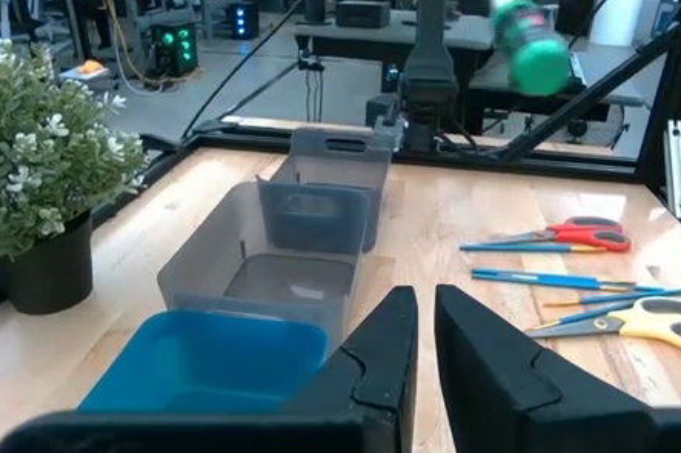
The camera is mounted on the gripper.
the green bottle at 531,45 offset above or below gripper aim (wrist camera): 4.9cm up
the green bottle at 531,45 lateral displacement from the gripper axis: 8.3cm to the right
the green bottle at 531,45 along-axis offset from the fingertips: 22.1cm
